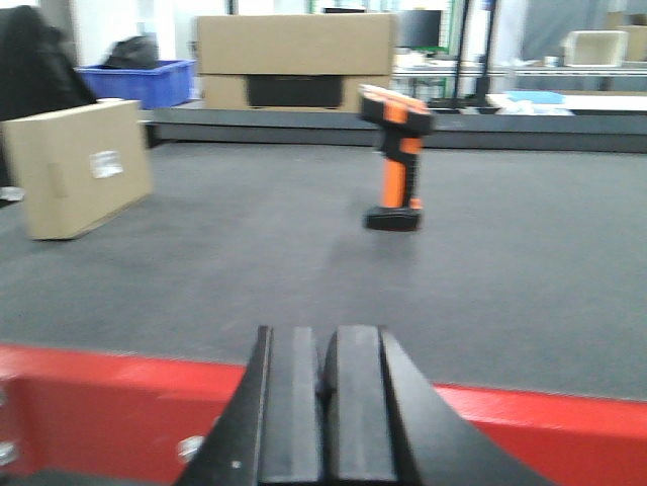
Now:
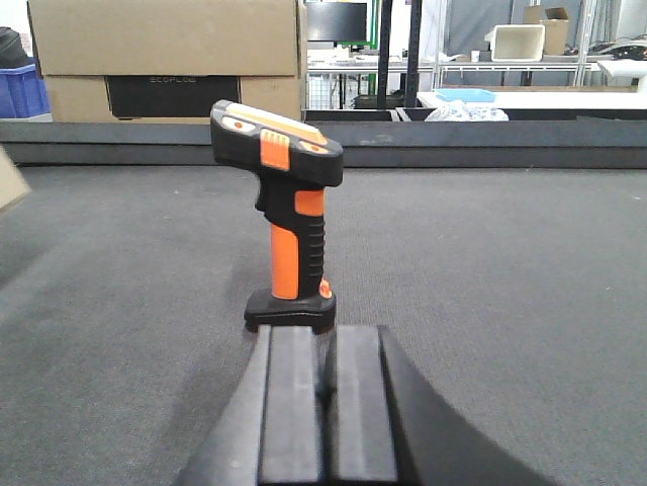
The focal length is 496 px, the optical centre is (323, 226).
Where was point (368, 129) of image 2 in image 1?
[444, 117]
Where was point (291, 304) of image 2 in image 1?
[394, 210]
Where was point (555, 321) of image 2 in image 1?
[567, 230]
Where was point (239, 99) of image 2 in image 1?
[342, 92]
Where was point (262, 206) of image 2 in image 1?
[382, 147]
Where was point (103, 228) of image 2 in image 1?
[257, 177]
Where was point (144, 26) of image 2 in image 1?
[276, 37]
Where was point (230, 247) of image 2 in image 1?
[346, 189]
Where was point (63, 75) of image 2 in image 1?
[215, 74]
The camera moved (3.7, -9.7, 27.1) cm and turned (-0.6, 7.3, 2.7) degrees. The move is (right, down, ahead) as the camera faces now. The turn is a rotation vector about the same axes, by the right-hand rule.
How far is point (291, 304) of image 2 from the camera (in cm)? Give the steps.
In image 1: (394, 210)
Lens distortion: small
With the camera's turn undone = (394, 210) rotated by (0.6, -7.3, -2.7) degrees = (329, 203)
Shift in y = 203 - 304 = -101 px
Pixels from centre = 203 - 226 = -23 px
Depth = (focal length * move down - pixels from centre * move ahead) / shift = (496 * (-9.7) - (-23) * 27.1) / (-101) = (-4811.2 - (-623.3)) / (-101) = -4187.9 / (-101) = 41.5 cm
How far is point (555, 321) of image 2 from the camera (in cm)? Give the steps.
In image 1: (567, 230)
Lens distortion: small
With the camera's turn undone = (567, 230) rotated by (0.6, -7.3, -2.7) degrees = (493, 215)
Shift in y = 215 - 321 = -106 px
Pixels from centre = 215 - 226 = -11 px
Depth = (focal length * move down - pixels from centre * move ahead) / shift = (496 * (-9.7) - (-11) * 27.1) / (-106) = (-4811.2 - (-298.1)) / (-106) = -4513.1 / (-106) = 42.6 cm
